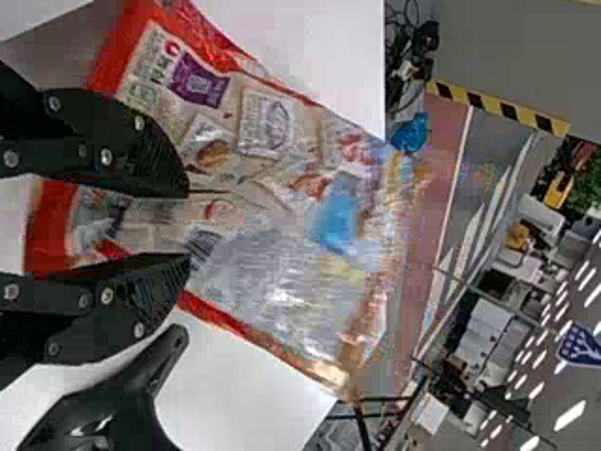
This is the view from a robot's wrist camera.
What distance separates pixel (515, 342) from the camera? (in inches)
431.6 in

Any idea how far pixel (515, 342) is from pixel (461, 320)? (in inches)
81.8 in

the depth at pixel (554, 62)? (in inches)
72.0 in

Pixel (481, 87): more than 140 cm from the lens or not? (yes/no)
Yes

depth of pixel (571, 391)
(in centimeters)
716.2 cm

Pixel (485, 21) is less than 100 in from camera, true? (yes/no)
Yes

